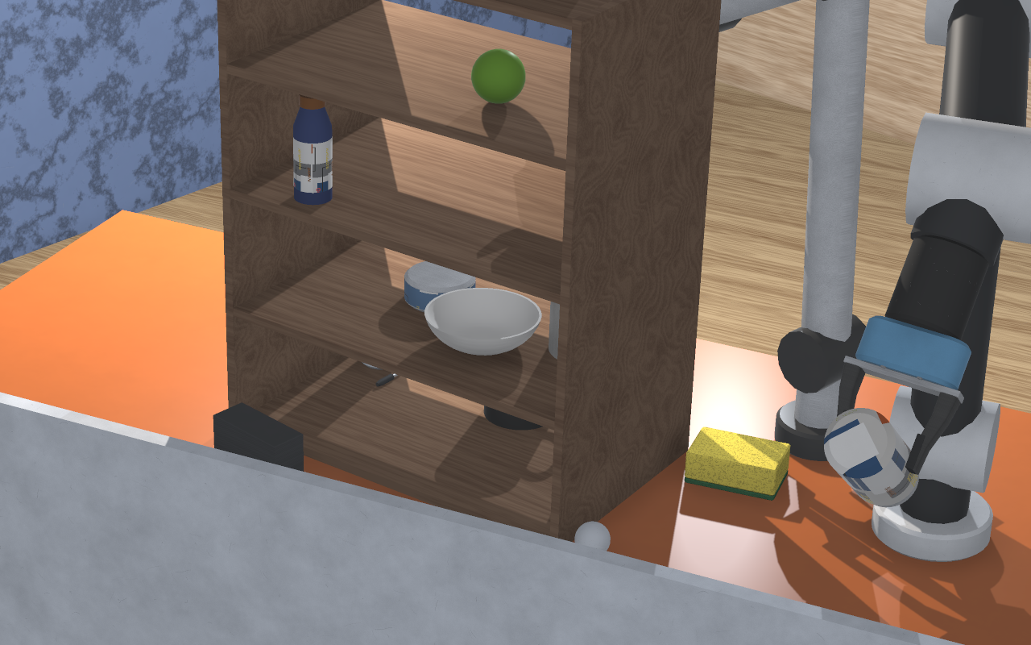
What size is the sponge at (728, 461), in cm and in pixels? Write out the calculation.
Physical size ≈ 12.0 cm
Opposite edges: (686, 453), (787, 473)
Apparent size = √((787 − 686)² + (473 − 453)²) = 103 px
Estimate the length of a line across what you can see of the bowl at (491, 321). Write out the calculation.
Physical size ≈ 13.0 cm
Opposite edges: (427, 321), (540, 321)
Apparent size = 540 − 427 = 113 px
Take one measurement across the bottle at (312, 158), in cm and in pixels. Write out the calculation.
Physical size ≈ 12.3 cm
Opposite edges: (312, 98), (312, 204)
Apparent size = 204 − 98 = 106 px
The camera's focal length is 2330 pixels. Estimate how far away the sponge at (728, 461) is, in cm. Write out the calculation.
Distance = focal length × physical size / apparent size = 2330 × 12.0 / 103 = 271.5 cm
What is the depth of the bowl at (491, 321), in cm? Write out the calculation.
Distance = focal length × physical size / apparent size = 2330 × 13.0 / 113 = 268.1 cm
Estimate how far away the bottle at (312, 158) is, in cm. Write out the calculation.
Distance = focal length × physical size / apparent size = 2330 × 12.3 / 106 = 270.4 cm
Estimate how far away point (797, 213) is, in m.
5.620
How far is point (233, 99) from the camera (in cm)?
264.3
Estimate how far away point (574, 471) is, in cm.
257.7
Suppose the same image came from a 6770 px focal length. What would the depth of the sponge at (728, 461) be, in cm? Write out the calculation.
Distance = focal length × physical size / apparent size = 6770 × 12.0 / 103 = 788.7 cm
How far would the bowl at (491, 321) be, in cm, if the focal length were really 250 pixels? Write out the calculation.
Distance = focal length × physical size / apparent size = 250 × 13.0 / 113 = 28.8 cm
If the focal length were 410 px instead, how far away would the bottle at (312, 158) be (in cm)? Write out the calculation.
Distance = focal length × physical size / apparent size = 410 × 12.3 / 106 = 47.6 cm
